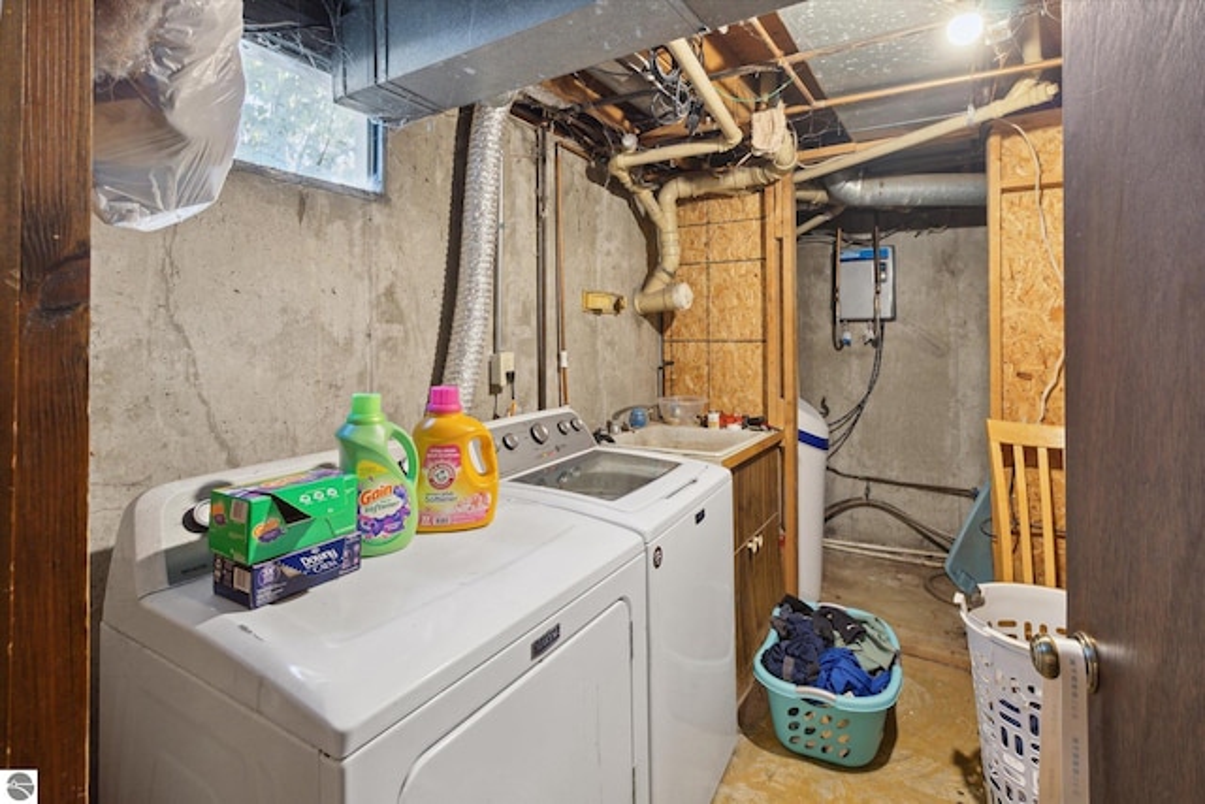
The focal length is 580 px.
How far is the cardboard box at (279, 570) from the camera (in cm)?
85.3
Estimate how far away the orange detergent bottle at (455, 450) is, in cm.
120.7
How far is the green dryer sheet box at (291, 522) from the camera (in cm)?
86.2
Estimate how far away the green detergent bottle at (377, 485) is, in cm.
106.2
